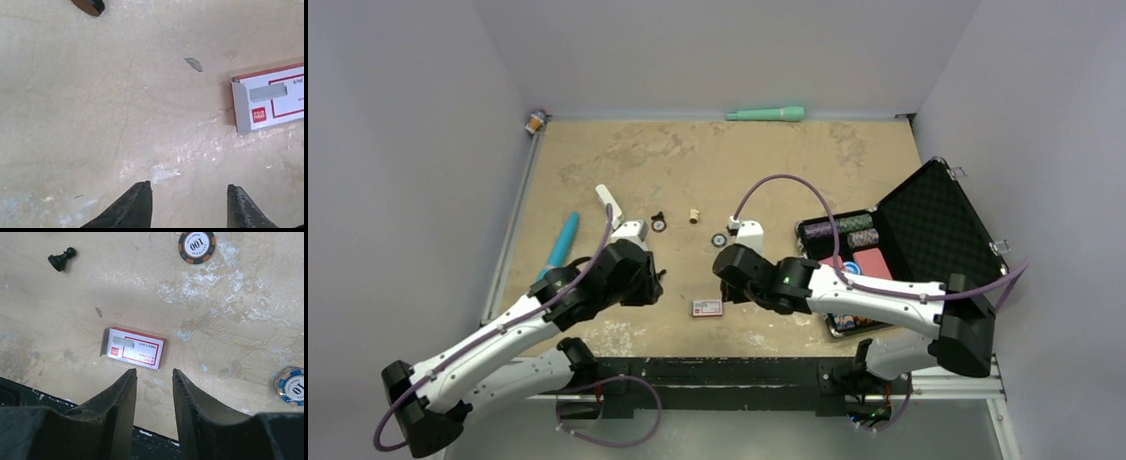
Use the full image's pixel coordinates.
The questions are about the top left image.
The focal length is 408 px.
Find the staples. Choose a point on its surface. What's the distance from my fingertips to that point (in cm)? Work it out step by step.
Where the fingertips would meet: at (188, 191), depth ≈ 14.8 cm
Staples: at (267, 91), depth ≈ 28.1 cm
Ahead = object depth - fingertip depth = 28.1 - 14.8 = 13.3 cm
Right of the fingertips ≈ 4.7 cm
Down from the fingertips ≈ -4.7 cm
Straight-line distance = √(ahead² + right² + down²) = √(13.3² + 4.7² + (-4.7)²) = 14.9 cm
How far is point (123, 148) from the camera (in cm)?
27.2
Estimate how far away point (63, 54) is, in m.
0.249
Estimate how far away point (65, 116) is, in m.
0.256
